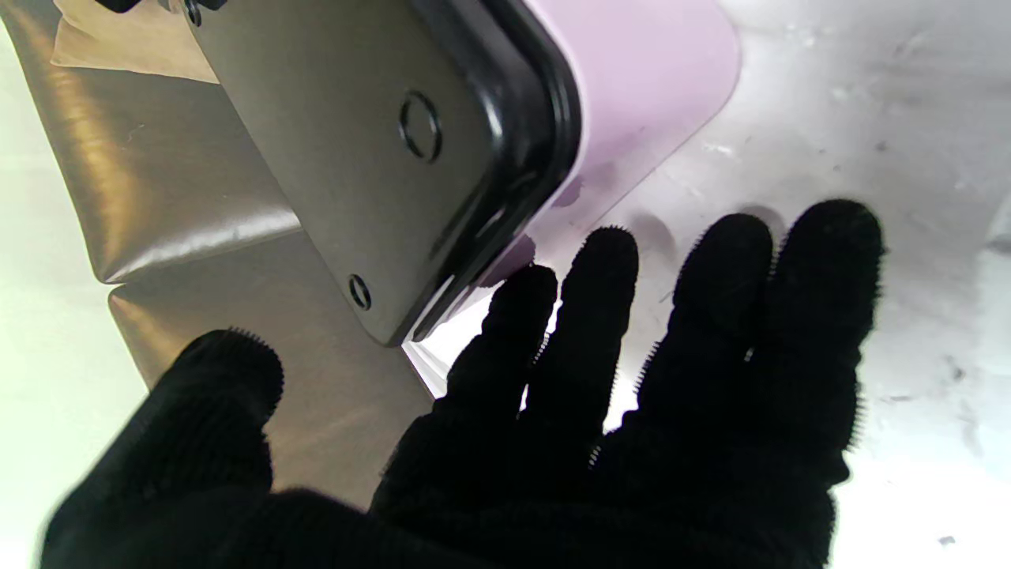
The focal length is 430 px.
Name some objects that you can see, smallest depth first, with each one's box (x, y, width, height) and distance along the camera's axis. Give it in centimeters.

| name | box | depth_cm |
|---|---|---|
| brown leather sofa | [0, 0, 430, 506] | 39.9 |
| beige pillow | [51, 0, 168, 84] | 49.2 |

